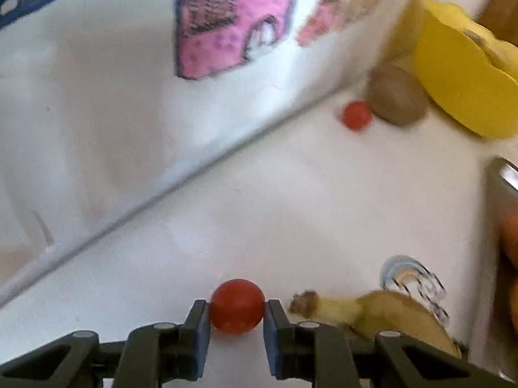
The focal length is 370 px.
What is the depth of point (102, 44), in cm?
10.6
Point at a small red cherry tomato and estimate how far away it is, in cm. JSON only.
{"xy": [237, 305], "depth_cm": 15.1}
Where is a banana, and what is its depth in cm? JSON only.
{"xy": [385, 314], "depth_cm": 16.6}
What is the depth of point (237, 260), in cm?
19.8
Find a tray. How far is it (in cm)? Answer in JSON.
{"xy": [505, 174], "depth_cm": 33.1}
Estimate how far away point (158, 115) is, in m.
0.149
